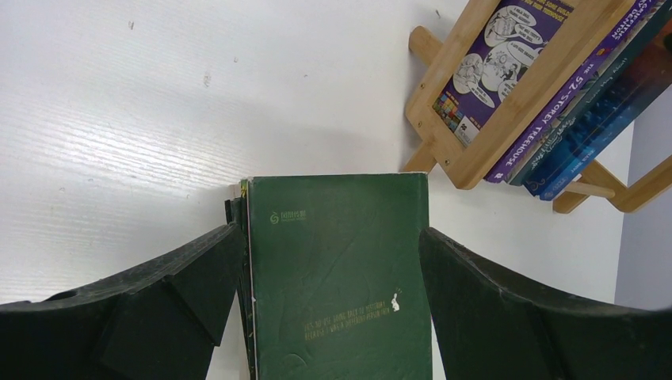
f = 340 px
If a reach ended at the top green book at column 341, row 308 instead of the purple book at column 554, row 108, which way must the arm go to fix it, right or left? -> Right.
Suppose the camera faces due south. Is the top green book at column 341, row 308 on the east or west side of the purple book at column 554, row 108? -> East.
